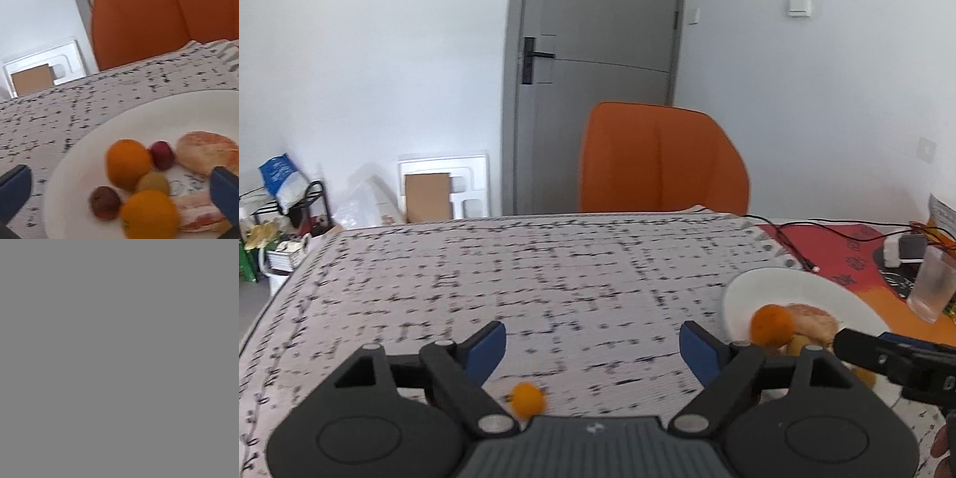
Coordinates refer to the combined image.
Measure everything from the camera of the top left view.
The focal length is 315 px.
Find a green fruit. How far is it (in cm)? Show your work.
Location: (153, 182)
Edges: (139, 181), (169, 184)
Size in pixels = sqrt((169 - 139)**2 + (184 - 181)**2) = 30 px
True size ~ 2.1 cm
Depth = focal length * true size / size in pixels = 315 * 2.1 / 30 = 22.1 cm
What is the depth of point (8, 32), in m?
1.692
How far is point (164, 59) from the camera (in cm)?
49.7
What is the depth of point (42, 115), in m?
0.438
